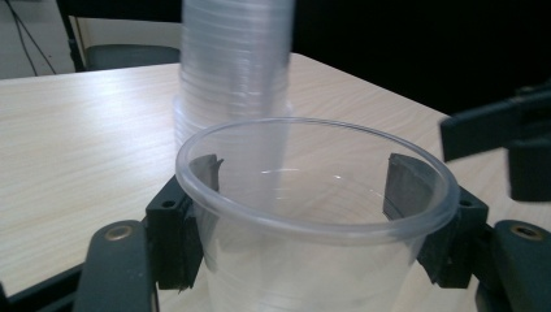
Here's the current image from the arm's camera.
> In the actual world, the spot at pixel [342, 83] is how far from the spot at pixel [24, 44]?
~1276 mm
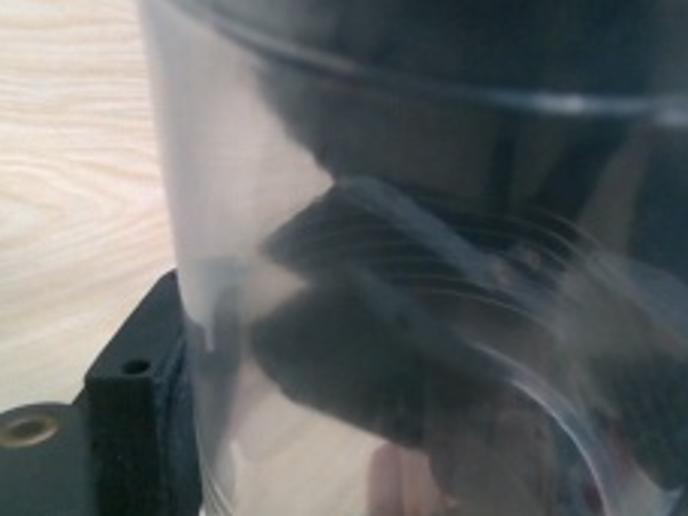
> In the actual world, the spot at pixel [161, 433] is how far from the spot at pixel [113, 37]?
~379 mm
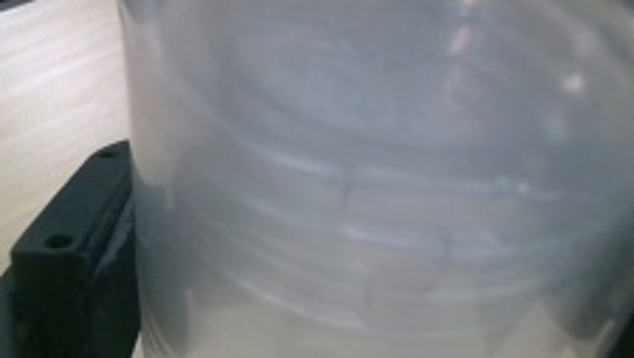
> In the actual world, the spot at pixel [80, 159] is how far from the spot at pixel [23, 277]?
~238 mm
